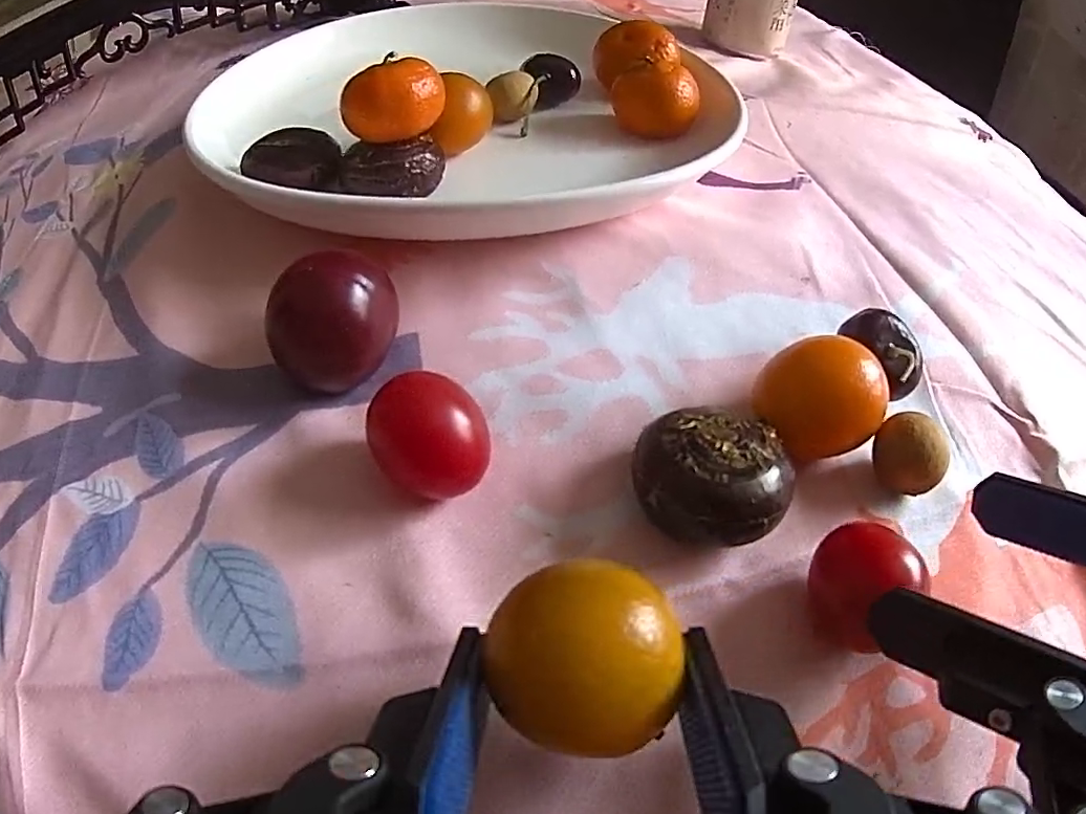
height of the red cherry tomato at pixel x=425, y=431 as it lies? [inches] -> roughly 1.0 inches
